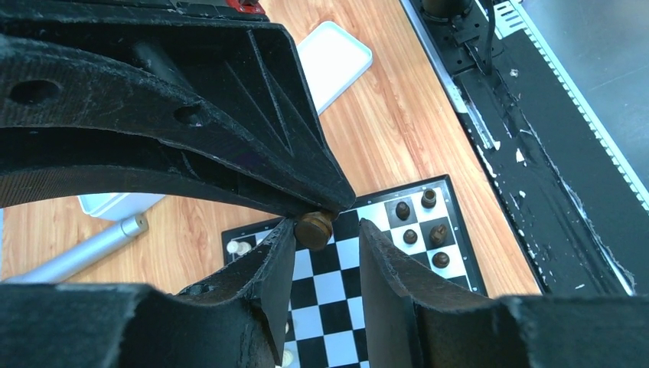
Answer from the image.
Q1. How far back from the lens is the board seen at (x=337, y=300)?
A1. 0.361 m

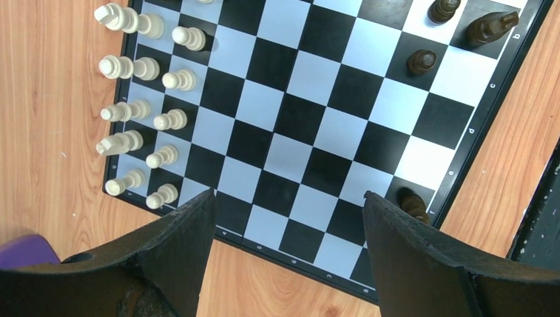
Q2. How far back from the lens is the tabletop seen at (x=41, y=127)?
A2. 0.325 m

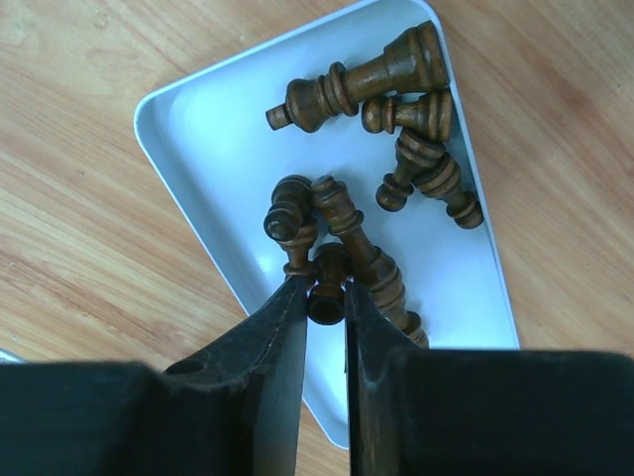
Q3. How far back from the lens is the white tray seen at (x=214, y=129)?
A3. 0.148 m

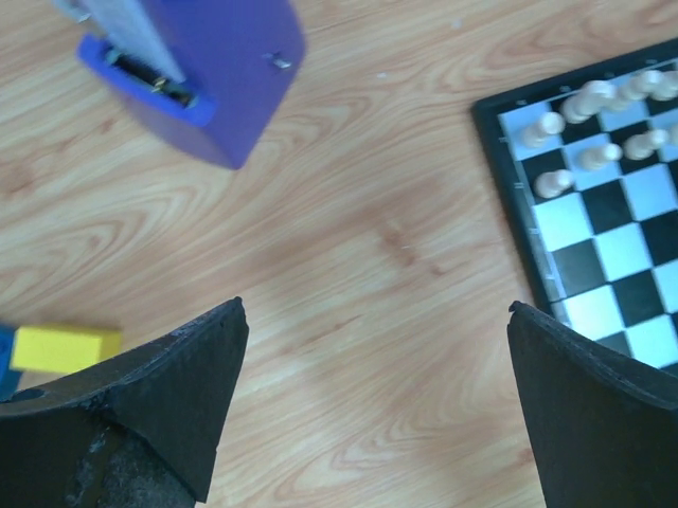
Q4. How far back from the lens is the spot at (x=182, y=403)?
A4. 0.104 m

